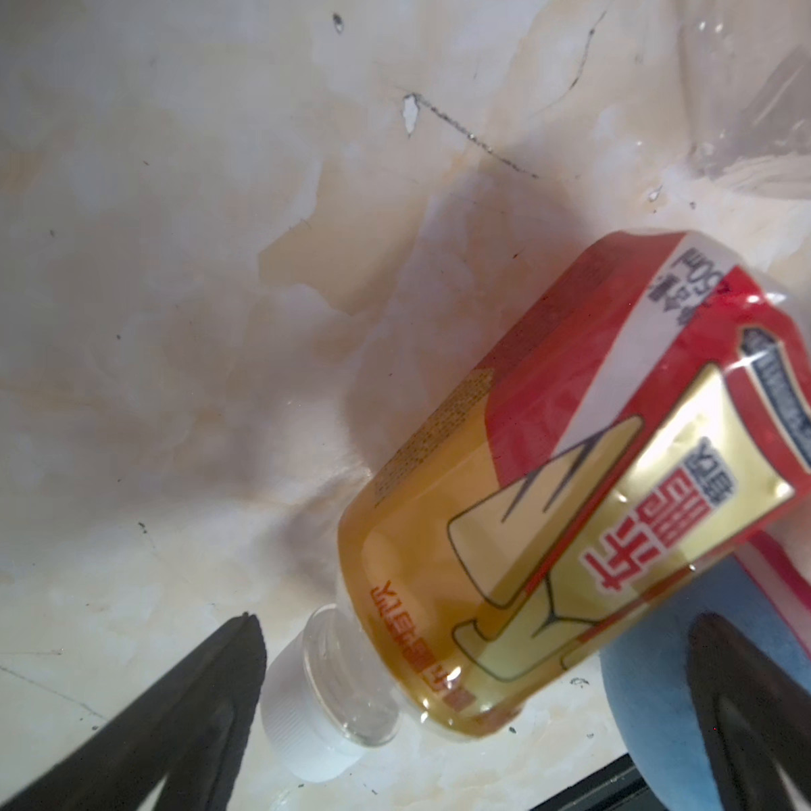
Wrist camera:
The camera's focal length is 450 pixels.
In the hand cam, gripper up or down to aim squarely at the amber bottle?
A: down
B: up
B: up
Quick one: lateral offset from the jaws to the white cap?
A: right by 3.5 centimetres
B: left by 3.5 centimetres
B: left by 3.5 centimetres
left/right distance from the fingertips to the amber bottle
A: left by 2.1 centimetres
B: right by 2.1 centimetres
B: right by 2.1 centimetres
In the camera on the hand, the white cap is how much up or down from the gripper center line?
down by 1.5 centimetres
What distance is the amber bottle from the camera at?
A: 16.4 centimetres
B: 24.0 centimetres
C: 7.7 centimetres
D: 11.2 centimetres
C: 7.7 centimetres
